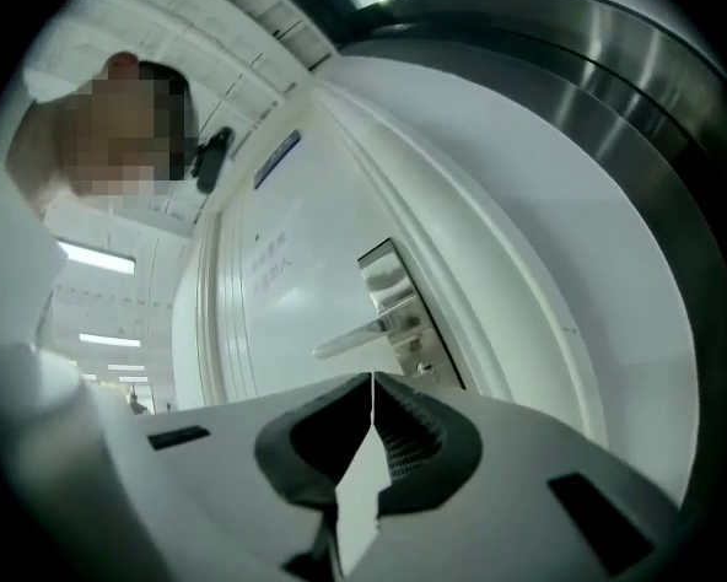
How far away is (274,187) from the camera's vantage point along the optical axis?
55.9 centimetres

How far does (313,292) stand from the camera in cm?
36.0

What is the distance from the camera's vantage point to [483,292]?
166mm

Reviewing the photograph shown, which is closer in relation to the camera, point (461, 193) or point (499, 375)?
point (499, 375)

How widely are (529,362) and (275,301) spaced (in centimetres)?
47.7

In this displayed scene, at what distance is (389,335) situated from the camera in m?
0.253

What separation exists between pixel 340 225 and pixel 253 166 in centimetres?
82.0

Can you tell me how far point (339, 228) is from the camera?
34.9cm

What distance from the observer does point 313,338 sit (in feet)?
1.126

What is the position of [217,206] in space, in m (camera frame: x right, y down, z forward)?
(-0.893, -0.502, 0.914)

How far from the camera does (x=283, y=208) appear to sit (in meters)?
0.492

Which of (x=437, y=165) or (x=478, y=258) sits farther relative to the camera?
(x=437, y=165)

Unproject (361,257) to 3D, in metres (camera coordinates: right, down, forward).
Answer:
(-0.003, -0.057, 0.307)

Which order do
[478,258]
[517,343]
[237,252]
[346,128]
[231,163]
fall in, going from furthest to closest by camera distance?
1. [231,163]
2. [237,252]
3. [346,128]
4. [478,258]
5. [517,343]

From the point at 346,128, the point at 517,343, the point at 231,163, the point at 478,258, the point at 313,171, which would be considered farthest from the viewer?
the point at 231,163

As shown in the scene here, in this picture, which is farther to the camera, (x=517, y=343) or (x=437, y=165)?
(x=437, y=165)

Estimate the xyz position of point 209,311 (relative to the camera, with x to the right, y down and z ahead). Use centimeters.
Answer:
(-65.9, 9.0, 67.2)

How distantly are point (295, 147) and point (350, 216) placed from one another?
0.486 m

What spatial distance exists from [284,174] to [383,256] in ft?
1.706

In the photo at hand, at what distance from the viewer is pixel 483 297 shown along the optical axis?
0.166 metres

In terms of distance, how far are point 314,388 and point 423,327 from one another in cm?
17.4

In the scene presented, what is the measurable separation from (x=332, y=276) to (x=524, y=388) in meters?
0.321

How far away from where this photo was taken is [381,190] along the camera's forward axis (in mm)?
269
